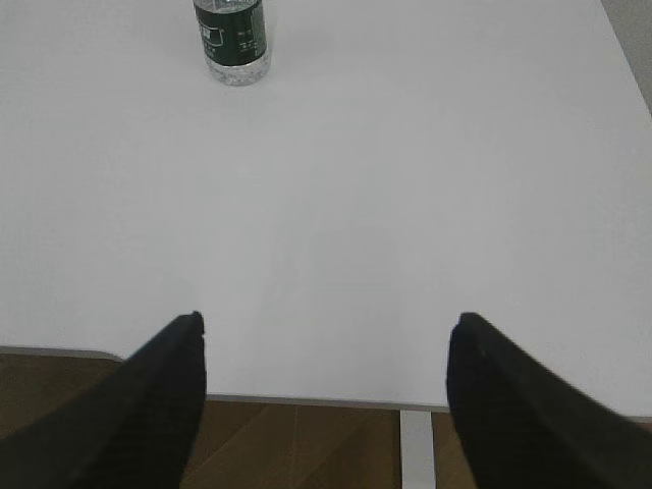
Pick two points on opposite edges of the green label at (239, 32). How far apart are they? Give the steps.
Physical size ≈ 5.4 cm
Endpoints: (202, 37), (264, 30)
Size in pixels = √((264 - 202)² + (37 - 30)²) = 62 px
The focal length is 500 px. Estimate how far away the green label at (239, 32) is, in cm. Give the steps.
Depth = focal length · physical size / size in pixels = 500 · 5.4 / 62 = 43.5 cm
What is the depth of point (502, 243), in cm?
39.0
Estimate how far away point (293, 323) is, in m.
0.351
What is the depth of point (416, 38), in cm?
52.3
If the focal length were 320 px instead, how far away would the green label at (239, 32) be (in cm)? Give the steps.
Depth = focal length · physical size / size in pixels = 320 · 5.4 / 62 = 27.9 cm
